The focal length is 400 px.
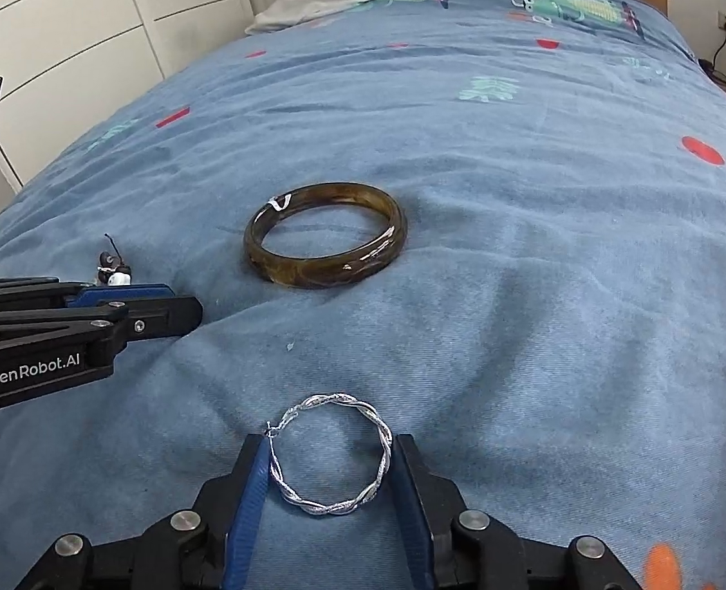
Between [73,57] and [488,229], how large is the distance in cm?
141.3

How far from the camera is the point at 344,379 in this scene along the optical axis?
12.5cm

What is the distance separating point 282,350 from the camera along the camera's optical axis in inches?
5.45

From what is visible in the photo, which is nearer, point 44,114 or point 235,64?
point 235,64

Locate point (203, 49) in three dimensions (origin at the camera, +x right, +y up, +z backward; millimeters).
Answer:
(-649, 1089, -1375)

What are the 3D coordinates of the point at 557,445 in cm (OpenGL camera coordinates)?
(5.6, -4.0, -9.7)

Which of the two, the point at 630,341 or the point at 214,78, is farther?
the point at 214,78

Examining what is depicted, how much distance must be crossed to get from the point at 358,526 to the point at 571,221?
15.7 cm

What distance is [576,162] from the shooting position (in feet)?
0.68

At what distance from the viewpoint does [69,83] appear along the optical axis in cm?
87.7

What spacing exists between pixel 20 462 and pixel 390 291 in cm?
19.2

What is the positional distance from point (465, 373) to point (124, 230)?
23.5 centimetres

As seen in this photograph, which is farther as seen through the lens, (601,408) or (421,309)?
(421,309)

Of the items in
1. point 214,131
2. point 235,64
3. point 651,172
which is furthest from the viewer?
point 235,64

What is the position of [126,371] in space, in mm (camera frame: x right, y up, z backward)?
(-102, -31, -148)

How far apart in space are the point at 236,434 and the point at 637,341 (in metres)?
0.14

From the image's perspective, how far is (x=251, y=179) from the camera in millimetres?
234

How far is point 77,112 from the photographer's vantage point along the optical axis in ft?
3.09

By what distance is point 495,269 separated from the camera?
145 millimetres

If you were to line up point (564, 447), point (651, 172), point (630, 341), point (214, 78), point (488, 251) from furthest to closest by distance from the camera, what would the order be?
point (214, 78) > point (651, 172) > point (488, 251) > point (630, 341) > point (564, 447)

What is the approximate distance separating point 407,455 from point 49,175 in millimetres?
694

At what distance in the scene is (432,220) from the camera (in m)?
0.17

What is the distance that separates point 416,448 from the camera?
0.332 ft
